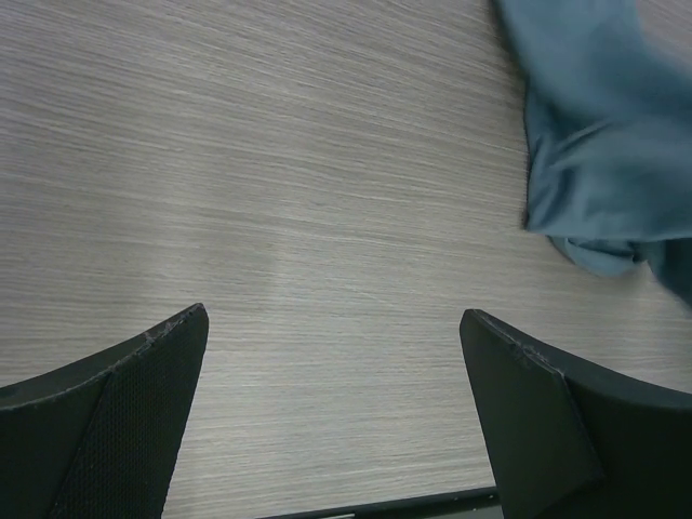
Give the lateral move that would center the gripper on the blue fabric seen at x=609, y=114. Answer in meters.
0.268 meters to the right.
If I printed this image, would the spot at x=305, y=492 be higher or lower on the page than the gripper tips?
Lower.
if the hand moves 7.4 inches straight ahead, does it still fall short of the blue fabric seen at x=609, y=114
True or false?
True.
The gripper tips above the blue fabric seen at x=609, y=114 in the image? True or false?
False.
